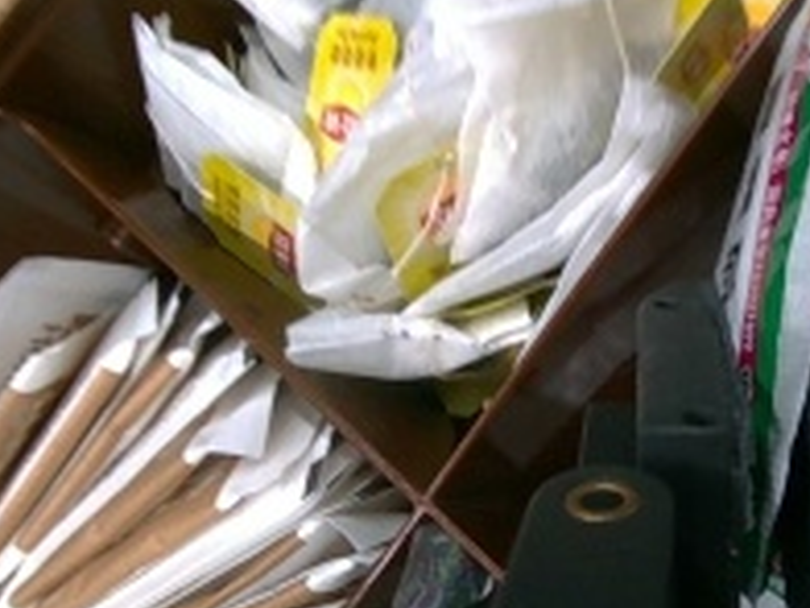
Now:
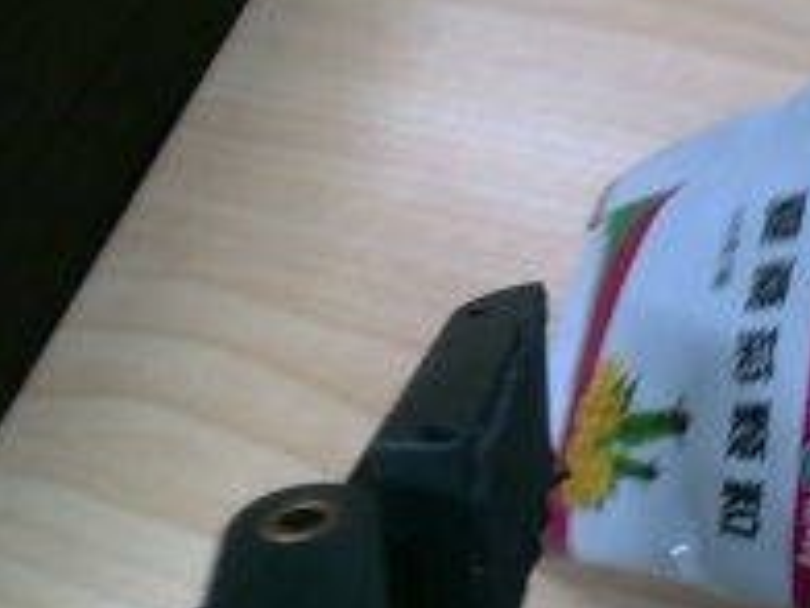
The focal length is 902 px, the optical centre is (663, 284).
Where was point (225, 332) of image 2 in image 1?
out of view
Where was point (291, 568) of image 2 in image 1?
on the gripper
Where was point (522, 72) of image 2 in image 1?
out of view
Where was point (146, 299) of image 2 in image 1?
out of view
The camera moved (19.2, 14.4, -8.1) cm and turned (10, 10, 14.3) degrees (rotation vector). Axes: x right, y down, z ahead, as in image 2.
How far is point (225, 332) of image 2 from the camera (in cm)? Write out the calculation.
In image 1: out of view, so can't triangulate
Depth by eye ≈ 17.6 cm
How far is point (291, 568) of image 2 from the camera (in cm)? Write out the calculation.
In image 1: it moves with the camera, so can't triangulate
Depth by eye ≈ 6.1 cm
